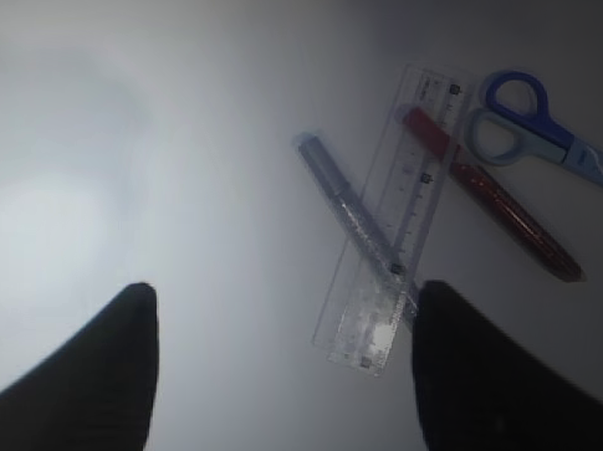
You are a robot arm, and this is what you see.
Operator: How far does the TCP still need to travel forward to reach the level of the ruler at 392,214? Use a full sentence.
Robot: In the gripper's forward direction, the gap from the tips to the ruler at 392,214 measures 19.5 centimeters.
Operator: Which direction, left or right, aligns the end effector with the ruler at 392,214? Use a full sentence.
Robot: To bring the tool in line with the ruler at 392,214, nudge it right.
